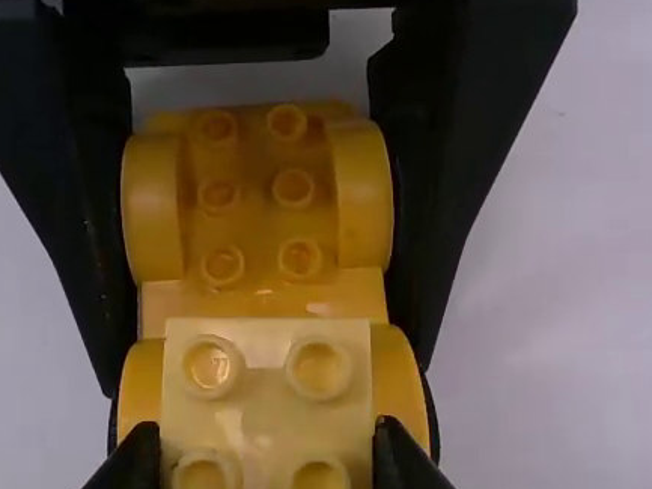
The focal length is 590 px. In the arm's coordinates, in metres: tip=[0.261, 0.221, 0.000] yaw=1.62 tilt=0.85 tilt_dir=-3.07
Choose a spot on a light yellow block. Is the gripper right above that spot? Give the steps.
Light yellow block: pixel (265, 397)
Where the gripper would land: (263, 454)
Error right in the image ≈ 0.000 m
Error up in the image ≈ 0.008 m
Image right, in the arm's axes = (cos(yaw), sin(yaw)) = (cos(1.62), sin(1.62)) = (-0.049, 0.999)
Image up, in the arm's axes = (-sin(yaw), cos(yaw)) = (-0.999, -0.049)
Move = error right × image right + error up × image up = 0.000 × (-0.049, 0.999) + 0.008 × (-0.999, -0.049) = (-0.008, 0.000) m
Target = tip + move = (0.261, 0.221) + (-0.008, 0.000) = (0.253, 0.221) m
Length of the move = √((-0.008)² + 0.000²) = 0.008 m
Lined up (within 0.02 m)? 0.008 < 0.02, so yes
